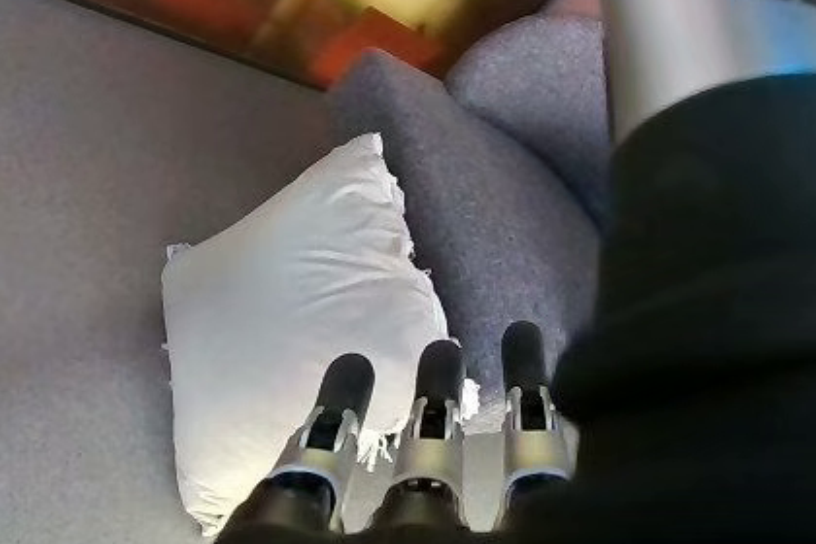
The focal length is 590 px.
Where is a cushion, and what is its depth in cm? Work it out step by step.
Pixel: (292, 321)
Edges: (169, 383), (428, 276)
Span in pixels = √((428 - 169)² + (383 - 276)²) = 280 px
Actual span ≈ 33.3 cm
Depth = focal length · actual span / span in pixels = 590 · 33.3 / 280 = 70.2 cm
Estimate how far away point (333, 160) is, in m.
0.755
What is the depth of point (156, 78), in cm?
108.3
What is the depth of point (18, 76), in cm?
86.4
